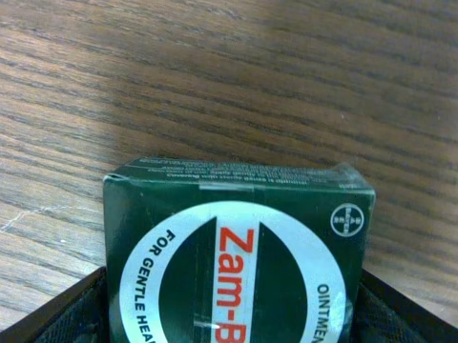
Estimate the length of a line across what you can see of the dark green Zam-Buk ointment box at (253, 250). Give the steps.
True size ≈ 5.9 cm
Edge pixels: (107, 250), (364, 250)
Size in pixels = 364 - 107 = 257 px
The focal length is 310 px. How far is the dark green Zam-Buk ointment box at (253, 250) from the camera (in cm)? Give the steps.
Distance = focal length · true size / size in pixels = 310 · 5.9 / 257 = 7.1 cm
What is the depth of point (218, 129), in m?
0.10
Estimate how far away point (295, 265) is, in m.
0.07
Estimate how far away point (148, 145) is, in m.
0.10
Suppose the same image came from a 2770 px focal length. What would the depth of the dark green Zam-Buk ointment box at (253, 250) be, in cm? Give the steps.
Distance = focal length · true size / size in pixels = 2770 · 5.9 / 257 = 63.6 cm
